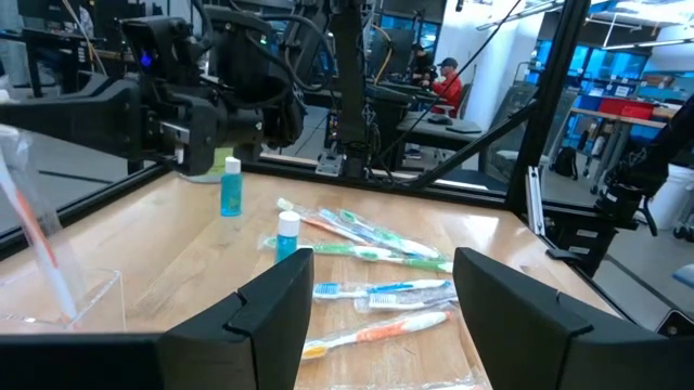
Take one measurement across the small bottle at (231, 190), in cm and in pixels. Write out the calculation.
True size ≈ 9.2 cm
Edges: (231, 157), (231, 216)
Size in pixels = 216 - 157 = 59 px
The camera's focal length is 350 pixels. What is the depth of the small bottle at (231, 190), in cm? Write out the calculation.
Depth = focal length · true size / size in pixels = 350 · 9.2 / 59 = 54.6 cm
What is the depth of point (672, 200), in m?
3.176
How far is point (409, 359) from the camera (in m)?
0.322
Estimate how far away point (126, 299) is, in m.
0.343
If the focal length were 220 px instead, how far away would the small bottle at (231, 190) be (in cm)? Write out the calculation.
Depth = focal length · true size / size in pixels = 220 · 9.2 / 59 = 34.3 cm
